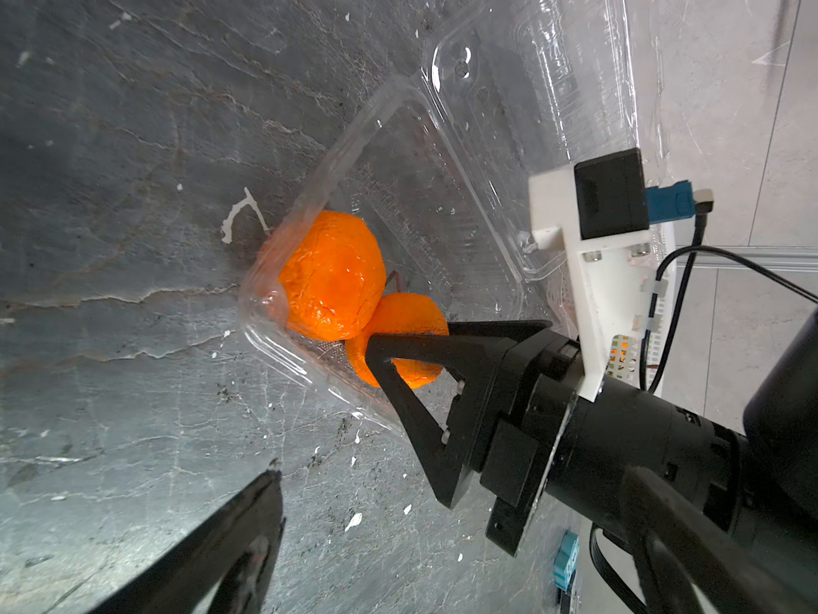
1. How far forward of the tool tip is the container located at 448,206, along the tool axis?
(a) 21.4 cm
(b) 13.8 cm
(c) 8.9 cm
a
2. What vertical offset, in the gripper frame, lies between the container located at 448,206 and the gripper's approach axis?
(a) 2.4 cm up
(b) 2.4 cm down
a
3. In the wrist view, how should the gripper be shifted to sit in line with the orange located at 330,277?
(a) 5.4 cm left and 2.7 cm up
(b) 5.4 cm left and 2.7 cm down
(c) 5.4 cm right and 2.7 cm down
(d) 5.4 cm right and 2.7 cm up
a
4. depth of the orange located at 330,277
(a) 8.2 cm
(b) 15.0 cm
b
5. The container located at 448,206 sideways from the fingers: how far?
0.5 cm left
